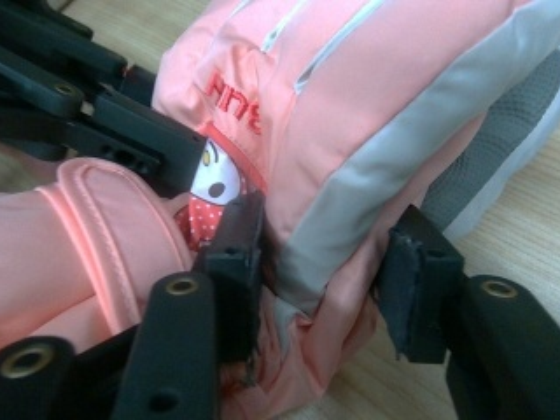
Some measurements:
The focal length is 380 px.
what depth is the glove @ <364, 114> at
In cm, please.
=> about 6.7 cm
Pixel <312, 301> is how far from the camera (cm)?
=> about 8.4 cm
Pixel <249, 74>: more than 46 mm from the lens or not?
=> yes
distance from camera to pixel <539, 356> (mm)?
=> about 53 mm
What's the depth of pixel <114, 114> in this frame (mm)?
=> about 89 mm
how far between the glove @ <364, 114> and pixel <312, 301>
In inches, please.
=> about 1.6 in
